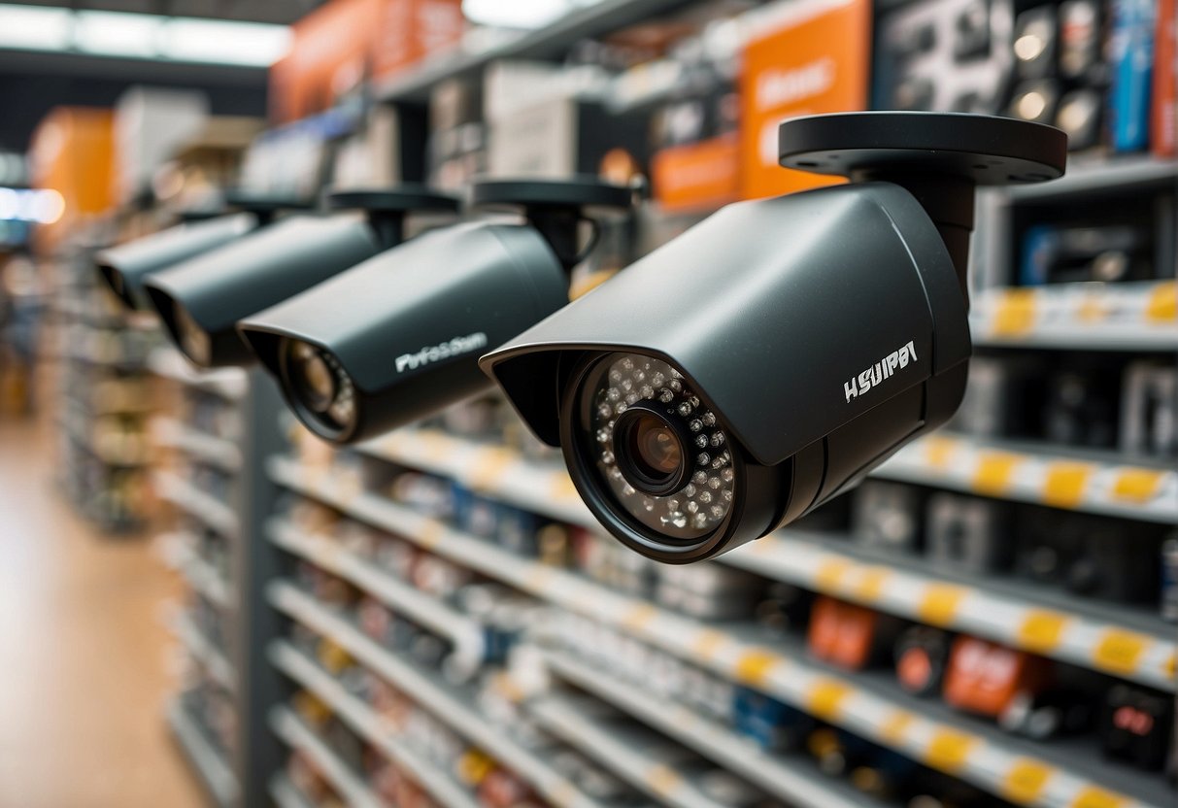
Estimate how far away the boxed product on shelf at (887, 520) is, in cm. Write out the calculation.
Opposite edges: (889, 481), (889, 549)
True span ~ 12.3 cm
Span in pixels = 549 - 481 = 68 px
Focal length ~ 1130 px
Depth = focal length * true span / span in pixels = 1130 * 12.3 / 68 = 204.4 cm
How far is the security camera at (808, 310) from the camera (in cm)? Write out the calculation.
Opposite edges: (586, 502), (1066, 133)
True span ~ 37.9 cm
Span in pixels = sqrt((1066 - 586)**2 + (502 - 133)**2) = 605 px
Depth = focal length * true span / span in pixels = 1130 * 37.9 / 605 = 70.8 cm
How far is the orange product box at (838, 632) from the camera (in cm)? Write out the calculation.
Opposite edges: (808, 625), (874, 642)
True span ~ 12.6 cm
Span in pixels = sqrt((874 - 808)**2 + (642 - 625)**2) = 68 px
Depth = focal length * true span / span in pixels = 1130 * 12.6 / 68 = 209.4 cm
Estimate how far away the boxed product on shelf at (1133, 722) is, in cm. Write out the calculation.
Opposite edges: (1138, 688), (1138, 767)
True span ~ 11.7 cm
Span in pixels = 767 - 688 = 79 px
Depth = focal length * true span / span in pixels = 1130 * 11.7 / 79 = 167.4 cm
